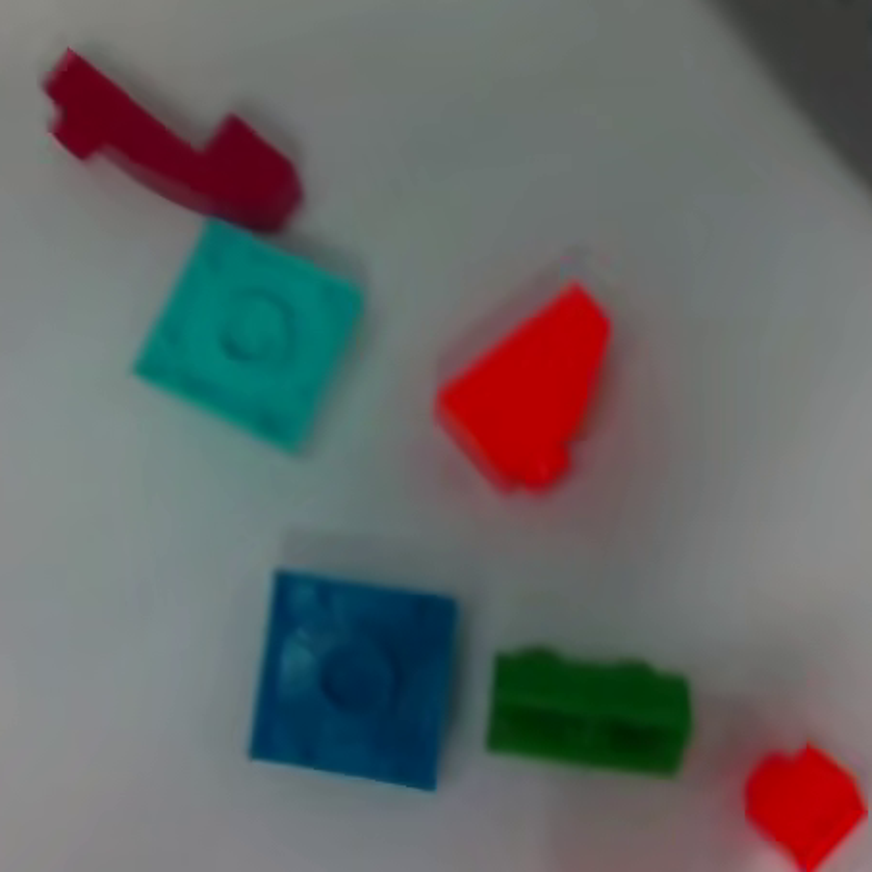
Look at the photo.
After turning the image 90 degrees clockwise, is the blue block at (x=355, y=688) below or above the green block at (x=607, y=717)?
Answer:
above
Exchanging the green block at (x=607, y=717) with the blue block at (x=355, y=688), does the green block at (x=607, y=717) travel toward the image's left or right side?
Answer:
left
